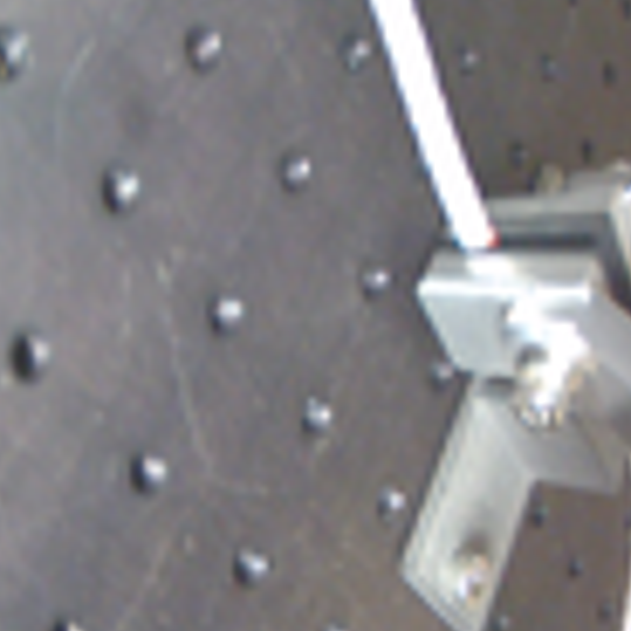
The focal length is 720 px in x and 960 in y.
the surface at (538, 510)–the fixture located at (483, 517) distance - 0.03 m.
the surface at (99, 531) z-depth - 0.10 m.
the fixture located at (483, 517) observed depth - 0.16 m.
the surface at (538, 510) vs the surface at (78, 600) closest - The surface at (78, 600).
